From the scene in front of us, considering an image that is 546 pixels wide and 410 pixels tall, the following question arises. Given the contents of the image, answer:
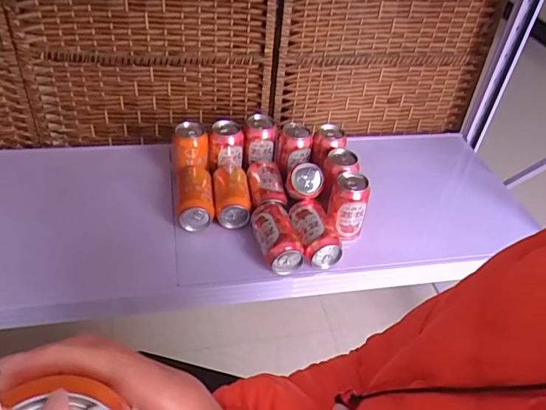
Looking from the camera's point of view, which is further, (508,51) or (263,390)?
(508,51)

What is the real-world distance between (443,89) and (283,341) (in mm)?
801

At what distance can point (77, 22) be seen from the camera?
922mm

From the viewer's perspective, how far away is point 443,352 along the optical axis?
24.4 cm

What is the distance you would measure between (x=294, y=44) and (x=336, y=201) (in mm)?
402

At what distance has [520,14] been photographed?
1.053 m

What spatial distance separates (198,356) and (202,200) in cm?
63.2

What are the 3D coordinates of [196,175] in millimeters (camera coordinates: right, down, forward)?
(-142, -54, 883)

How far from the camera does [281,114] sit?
1114 mm

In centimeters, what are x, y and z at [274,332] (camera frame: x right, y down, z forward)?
(0.3, 36.0, 133.2)

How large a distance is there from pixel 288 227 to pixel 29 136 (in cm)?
64.9

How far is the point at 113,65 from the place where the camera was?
38.30 inches

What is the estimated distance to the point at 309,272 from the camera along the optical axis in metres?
0.780

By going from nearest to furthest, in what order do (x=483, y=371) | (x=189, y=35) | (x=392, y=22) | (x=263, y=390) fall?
(x=483, y=371) < (x=263, y=390) < (x=189, y=35) < (x=392, y=22)

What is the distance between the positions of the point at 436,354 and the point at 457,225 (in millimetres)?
1012

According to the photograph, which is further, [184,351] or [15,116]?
[184,351]

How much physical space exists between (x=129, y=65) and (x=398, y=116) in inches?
25.92

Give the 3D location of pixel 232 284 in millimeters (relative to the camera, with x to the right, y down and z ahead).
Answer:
(-65, 127, 760)

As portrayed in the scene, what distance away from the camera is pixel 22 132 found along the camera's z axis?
3.409 feet

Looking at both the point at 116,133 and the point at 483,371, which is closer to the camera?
the point at 483,371

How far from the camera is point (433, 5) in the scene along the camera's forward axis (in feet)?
3.605

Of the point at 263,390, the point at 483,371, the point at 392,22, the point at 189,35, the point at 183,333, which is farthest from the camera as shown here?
the point at 183,333

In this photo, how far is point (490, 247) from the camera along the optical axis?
3.772 ft
